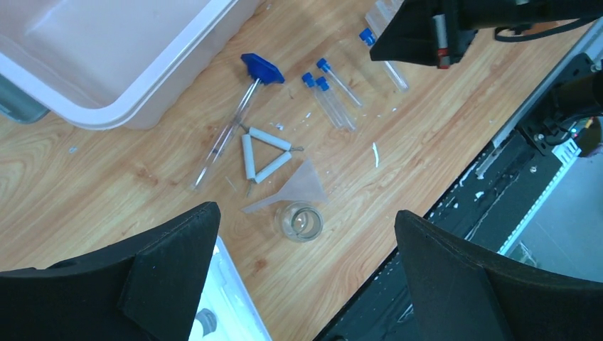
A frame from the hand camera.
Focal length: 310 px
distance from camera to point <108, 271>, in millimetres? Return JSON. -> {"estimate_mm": 69}
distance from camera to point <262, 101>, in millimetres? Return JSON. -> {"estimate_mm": 389}
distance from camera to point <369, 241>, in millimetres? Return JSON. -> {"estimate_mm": 409}
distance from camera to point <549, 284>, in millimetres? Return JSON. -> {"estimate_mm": 60}
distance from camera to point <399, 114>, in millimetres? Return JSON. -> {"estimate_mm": 433}
